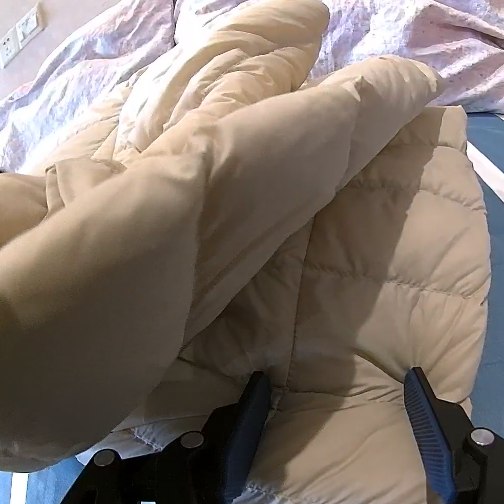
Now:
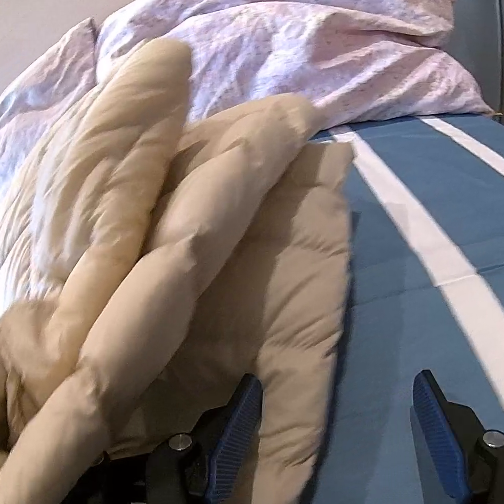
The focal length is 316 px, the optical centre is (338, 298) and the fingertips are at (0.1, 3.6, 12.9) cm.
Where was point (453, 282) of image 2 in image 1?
out of view
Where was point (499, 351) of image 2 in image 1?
out of view
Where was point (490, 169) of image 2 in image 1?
out of view
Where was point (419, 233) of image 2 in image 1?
out of view
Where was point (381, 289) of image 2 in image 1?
[503, 256]
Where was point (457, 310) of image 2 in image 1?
out of view
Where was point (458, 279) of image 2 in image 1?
out of view
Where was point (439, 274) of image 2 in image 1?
out of view
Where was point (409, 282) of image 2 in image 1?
out of view
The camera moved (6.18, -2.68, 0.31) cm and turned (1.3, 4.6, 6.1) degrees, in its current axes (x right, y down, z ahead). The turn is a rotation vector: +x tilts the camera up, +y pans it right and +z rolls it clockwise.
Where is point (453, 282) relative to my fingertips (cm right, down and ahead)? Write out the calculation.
Match in image 1: out of view, so can't triangulate
Depth ≈ 17.8 cm
Right of the camera ≈ 6.8 cm
Down from the camera ≈ -1.0 cm
Offset = (right, down, depth) - fingertips = (6.8, -1.0, 17.8) - (0.1, 3.6, 12.9) = (6.7, -4.6, 4.9) cm
Between the fingers? no
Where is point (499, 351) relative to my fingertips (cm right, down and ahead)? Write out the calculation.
Match in image 1: out of view, so can't triangulate
Depth ≈ 14.3 cm
Right of the camera ≈ 8.1 cm
Down from the camera ≈ 2.6 cm
Offset = (right, down, depth) - fingertips = (8.1, 2.6, 14.3) - (0.1, 3.6, 12.9) = (8.0, -1.0, 1.4) cm
Between the fingers? no
